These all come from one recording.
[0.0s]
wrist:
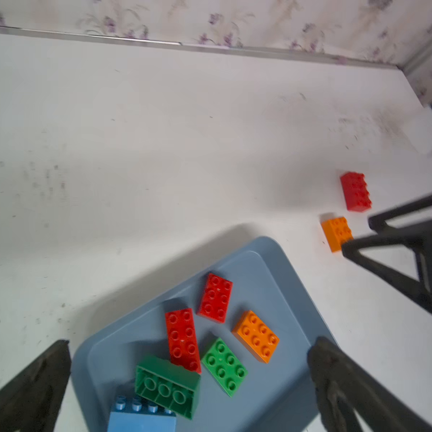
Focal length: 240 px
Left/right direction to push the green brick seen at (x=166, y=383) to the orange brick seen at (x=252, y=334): right.
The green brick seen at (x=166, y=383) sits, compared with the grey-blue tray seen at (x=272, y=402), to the left in the photo.
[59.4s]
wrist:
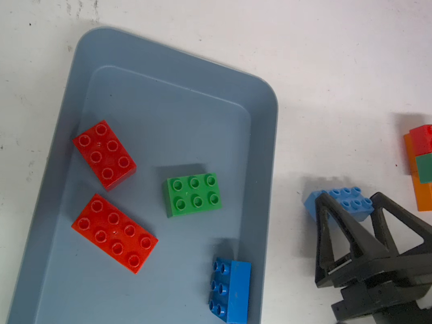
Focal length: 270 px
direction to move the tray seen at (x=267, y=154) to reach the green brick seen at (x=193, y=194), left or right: left
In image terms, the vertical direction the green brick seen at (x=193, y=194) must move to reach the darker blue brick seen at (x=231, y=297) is down.
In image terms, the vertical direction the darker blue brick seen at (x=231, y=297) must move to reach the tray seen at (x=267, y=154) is up.
